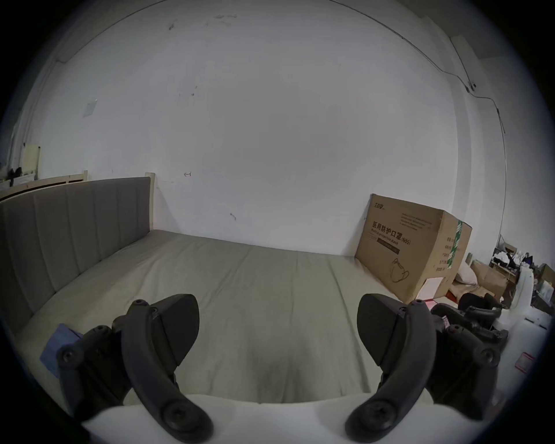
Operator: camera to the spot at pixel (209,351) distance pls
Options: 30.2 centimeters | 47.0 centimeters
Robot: 30.2 centimeters
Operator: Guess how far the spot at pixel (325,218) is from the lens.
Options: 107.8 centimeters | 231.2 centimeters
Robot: 107.8 centimeters
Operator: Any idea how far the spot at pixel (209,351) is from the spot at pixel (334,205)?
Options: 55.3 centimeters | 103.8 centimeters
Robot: 103.8 centimeters
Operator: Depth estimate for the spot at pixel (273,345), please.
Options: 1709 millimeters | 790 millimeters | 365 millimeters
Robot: 365 millimeters
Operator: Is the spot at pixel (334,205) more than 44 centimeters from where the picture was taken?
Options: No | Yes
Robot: Yes
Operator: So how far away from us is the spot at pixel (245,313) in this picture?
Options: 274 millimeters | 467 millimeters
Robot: 467 millimeters
